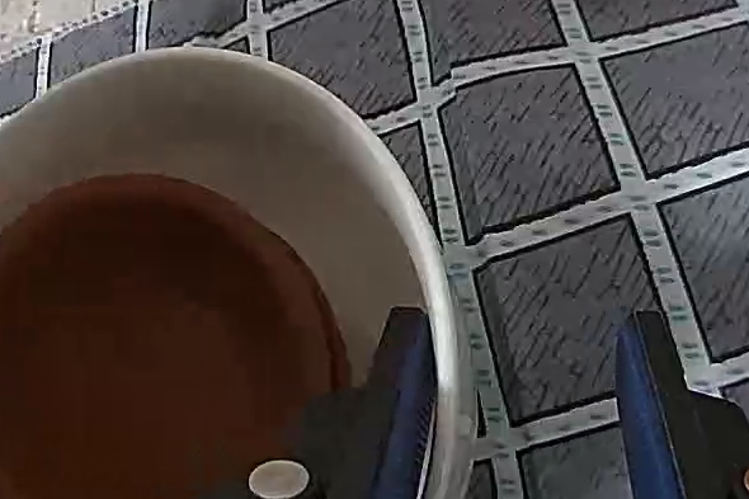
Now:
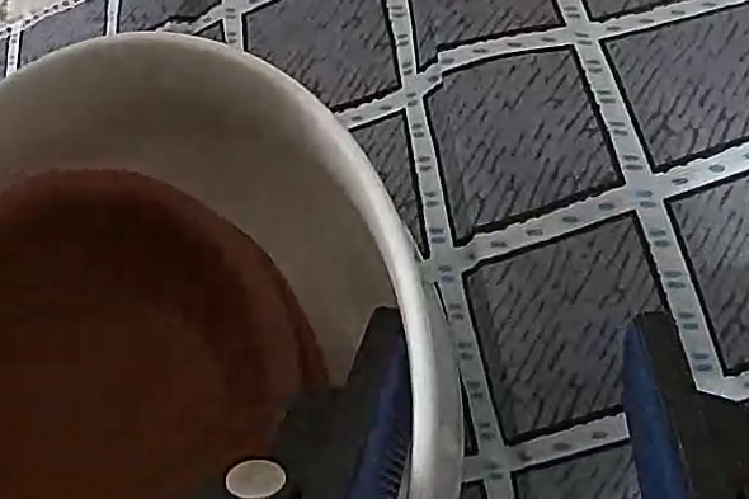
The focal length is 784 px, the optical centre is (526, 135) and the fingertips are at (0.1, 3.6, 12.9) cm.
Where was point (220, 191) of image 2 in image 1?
[252, 195]
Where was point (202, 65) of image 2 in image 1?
[233, 77]
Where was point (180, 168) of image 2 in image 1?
[215, 174]
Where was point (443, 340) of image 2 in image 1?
[459, 331]
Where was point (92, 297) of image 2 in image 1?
[136, 287]
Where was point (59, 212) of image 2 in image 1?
[100, 216]
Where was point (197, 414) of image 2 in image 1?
[229, 411]
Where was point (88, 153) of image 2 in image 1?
[126, 160]
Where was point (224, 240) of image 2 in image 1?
[257, 242]
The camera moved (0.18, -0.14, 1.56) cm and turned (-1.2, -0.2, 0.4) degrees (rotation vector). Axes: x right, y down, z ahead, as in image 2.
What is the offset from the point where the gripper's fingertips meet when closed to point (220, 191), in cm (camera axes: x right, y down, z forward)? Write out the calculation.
Match in image 1: (252, 195)
Lens distortion: too large to triangulate
Depth by eye ≈ 13.2 cm
Right of the camera ≈ -5.5 cm
Down from the camera ≈ 1.0 cm
Offset = (right, down, depth) - fingertips = (-5.5, 1.0, 13.2) - (0.1, 3.6, 12.9) = (-5.6, -2.6, 0.3) cm
Between the fingers? no
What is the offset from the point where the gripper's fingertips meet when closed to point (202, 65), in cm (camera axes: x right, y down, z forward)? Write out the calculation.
Match in image 1: (233, 77)
Lens distortion: too large to triangulate
Depth by eye ≈ 11.6 cm
Right of the camera ≈ -5.1 cm
Down from the camera ≈ -1.1 cm
Offset = (right, down, depth) - fingertips = (-5.1, -1.1, 11.6) - (0.1, 3.6, 12.9) = (-5.2, -4.7, -1.3) cm
Between the fingers? no
